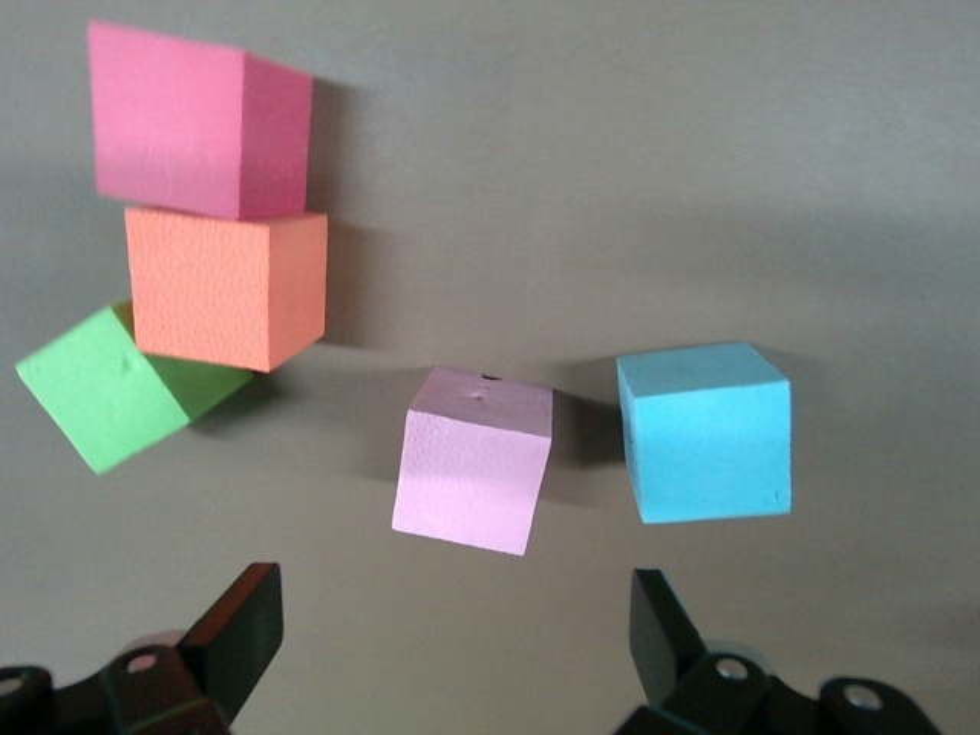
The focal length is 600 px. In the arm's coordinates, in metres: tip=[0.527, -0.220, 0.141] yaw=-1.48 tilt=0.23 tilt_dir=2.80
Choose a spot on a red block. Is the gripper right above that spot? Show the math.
Red block: at (196, 118)
Where the gripper would land: (490, 461)
Gap right in the image ≈ -0.106 m
Gap up in the image ≈ 0.135 m
Image right, in the arm's axes = (cos(yaw), sin(yaw)) = (cos(-1.48), sin(-1.48)) = (0.091, -0.996)
Image up, in the arm's axes = (-sin(yaw), cos(yaw)) = (0.996, 0.091)
Move = gap right × image right + gap up × image up = -0.106 × (0.091, -0.996) + 0.135 × (0.996, 0.091) = (0.125, 0.118) m
Target = tip + move = (0.527, -0.220) + (0.125, 0.118) = (0.652, -0.102) m
Length of the move = √(0.125² + 0.118²) = 0.172 m
Lined up (within 0.02 m)? 0.172 ≥ 0.02, so no
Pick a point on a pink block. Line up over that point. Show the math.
Pink block: at (472, 460)
Where the gripper would land: (490, 461)
Gap right in the image ≈ -0.008 m
Gap up in the image ≈ 0.000 m
Image right, in the arm's axes = (cos(yaw), sin(yaw)) = (cos(-1.48), sin(-1.48)) = (0.091, -0.996)
Image up, in the arm's axes = (-sin(yaw), cos(yaw)) = (0.996, 0.091)
Move = gap right × image right + gap up × image up = -0.008 × (0.091, -0.996) + 0.000 × (0.996, 0.091) = (-0.001, 0.008) m
Target = tip + move = (0.527, -0.220) + (-0.001, 0.008) = (0.526, -0.212) m
Length of the move = √((-0.001)² + 0.008²) = 0.008 m
Lined up before moving (within 0.02 m)? 0.008 < 0.02, so yes
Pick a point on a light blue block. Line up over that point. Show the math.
Light blue block: at (706, 431)
Where the gripper would land: (490, 461)
Gap right in the image ≈ 0.087 m
Gap up in the image ≈ 0.013 m
Image right, in the arm's axes = (cos(yaw), sin(yaw)) = (cos(-1.48), sin(-1.48)) = (0.091, -0.996)
Image up, in the arm's axes = (-sin(yaw), cos(yaw)) = (0.996, 0.091)
Move = gap right × image right + gap up × image up = 0.087 × (0.091, -0.996) + 0.013 × (0.996, 0.091) = (0.021, -0.085) m
Target = tip + move = (0.527, -0.220) + (0.021, -0.085) = (0.548, -0.305) m
Length of the move = √(0.021² + (-0.085)²) = 0.088 m
Lined up before moving (within 0.02 m)? 0.088 ≥ 0.02, so no
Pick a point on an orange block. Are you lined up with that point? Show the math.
Orange block: at (227, 288)
Where the gripper would land: (490, 461)
Gap right in the image ≈ -0.103 m
Gap up in the image ≈ 0.073 m
Image right, in the arm's axes = (cos(yaw), sin(yaw)) = (cos(-1.48), sin(-1.48)) = (0.091, -0.996)
Image up, in the arm's axes = (-sin(yaw), cos(yaw)) = (0.996, 0.091)
Move = gap right × image right + gap up × image up = -0.103 × (0.091, -0.996) + 0.073 × (0.996, 0.091) = (0.063, 0.109) m
Target = tip + move = (0.527, -0.220) + (0.063, 0.109) = (0.590, -0.111) m
Length of the move = √(0.063² + 0.109²) = 0.126 m
Lined up (within 0.02 m)? 0.126 ≥ 0.02, so no
